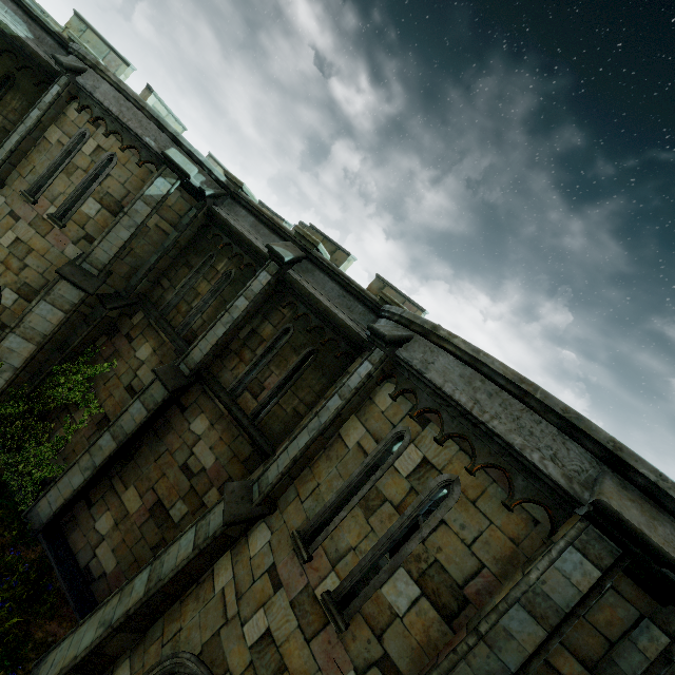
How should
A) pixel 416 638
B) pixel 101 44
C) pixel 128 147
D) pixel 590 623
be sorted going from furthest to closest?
pixel 101 44 → pixel 128 147 → pixel 416 638 → pixel 590 623

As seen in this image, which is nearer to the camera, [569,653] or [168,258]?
[569,653]

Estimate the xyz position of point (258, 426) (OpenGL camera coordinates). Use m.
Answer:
(-2.03, -2.30, -8.73)

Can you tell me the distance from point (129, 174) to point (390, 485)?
10.8 metres

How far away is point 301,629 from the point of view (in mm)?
4914

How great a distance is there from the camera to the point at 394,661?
14.3ft

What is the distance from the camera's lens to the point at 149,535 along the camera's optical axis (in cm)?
849

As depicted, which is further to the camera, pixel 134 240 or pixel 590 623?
pixel 134 240

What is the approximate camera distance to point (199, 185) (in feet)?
33.2

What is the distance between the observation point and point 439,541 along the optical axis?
15.0 ft

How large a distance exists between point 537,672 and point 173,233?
40.1 feet

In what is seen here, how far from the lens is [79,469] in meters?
8.91

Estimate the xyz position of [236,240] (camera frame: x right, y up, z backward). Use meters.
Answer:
(-3.01, 2.88, -10.09)

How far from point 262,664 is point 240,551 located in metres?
1.70

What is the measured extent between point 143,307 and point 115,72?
1095 cm

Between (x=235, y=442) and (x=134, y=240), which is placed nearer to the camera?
(x=235, y=442)

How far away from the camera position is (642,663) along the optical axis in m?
3.65

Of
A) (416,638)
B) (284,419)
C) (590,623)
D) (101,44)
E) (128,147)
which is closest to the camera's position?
(590,623)

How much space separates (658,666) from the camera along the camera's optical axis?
3553 millimetres

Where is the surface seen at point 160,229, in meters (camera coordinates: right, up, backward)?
(-5.44, 3.33, -10.39)

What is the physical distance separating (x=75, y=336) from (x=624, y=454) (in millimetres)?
12985

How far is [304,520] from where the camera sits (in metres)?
5.76

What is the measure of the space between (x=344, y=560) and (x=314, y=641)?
1.09 meters
